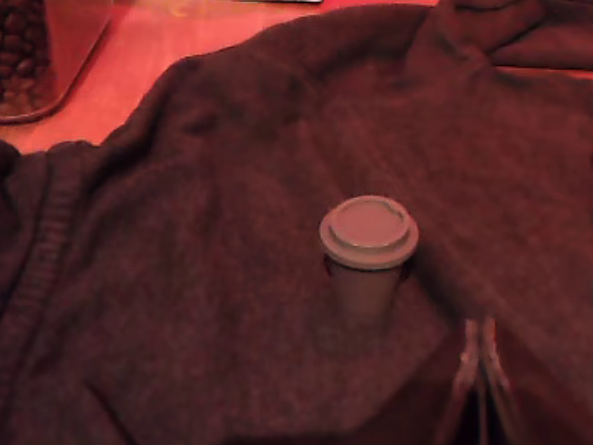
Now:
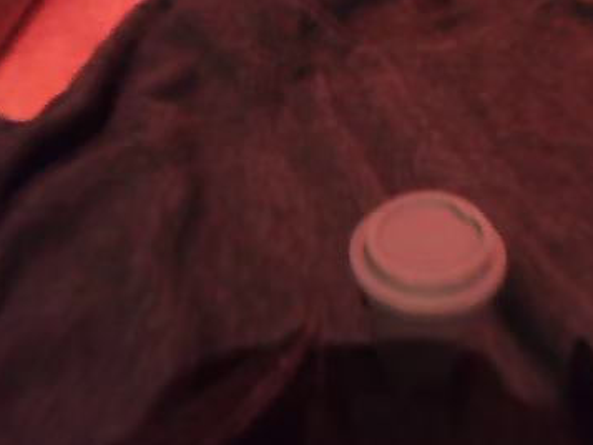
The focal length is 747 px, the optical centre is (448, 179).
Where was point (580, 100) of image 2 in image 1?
[492, 145]
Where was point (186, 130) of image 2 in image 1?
[208, 155]
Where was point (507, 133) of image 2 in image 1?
[436, 166]
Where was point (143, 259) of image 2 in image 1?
[182, 238]
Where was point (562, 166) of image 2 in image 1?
[473, 190]
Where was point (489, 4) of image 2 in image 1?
[431, 72]
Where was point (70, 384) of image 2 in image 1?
[137, 310]
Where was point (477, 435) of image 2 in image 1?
[397, 350]
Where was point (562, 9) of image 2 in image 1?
[486, 77]
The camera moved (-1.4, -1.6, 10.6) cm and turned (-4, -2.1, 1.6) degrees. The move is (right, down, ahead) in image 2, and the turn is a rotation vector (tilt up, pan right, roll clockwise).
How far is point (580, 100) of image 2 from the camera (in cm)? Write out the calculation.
Same point in image 1: (492, 145)
Lens distortion: small
Corrected for the turn = (492, 145) rotated by (4, 2.1, -1.6) degrees = (518, 91)
Disparity in x = 518 - 580 = -62 px
Pixels from centre = 518 - 448 = 70 px
Depth = (focal length * move right - pixels from centre * move ahead) / disparity = (747 * (-1.4) - 70 * 10.6) / (-62) = (-1045.8 - 742) / (-62) = -1787.8 / (-62) = 28.8 cm
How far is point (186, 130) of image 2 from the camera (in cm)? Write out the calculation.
Same point in image 1: (208, 155)
Lens distortion: small
Corrected for the turn = (208, 155) rotated by (4, 2.1, -1.6) degrees = (236, 109)
Disparity in x = 236 - 186 = 50 px
Pixels from centre = 236 - 448 = -212 px
Depth = (focal length * move right - pixels from centre * move ahead) / disparity = (747 * (-1.4) - (-212) * 10.6) / 50 = (-1045.8 - (-2247.2)) / 50 = 1201.4 / 50 = 24.0 cm
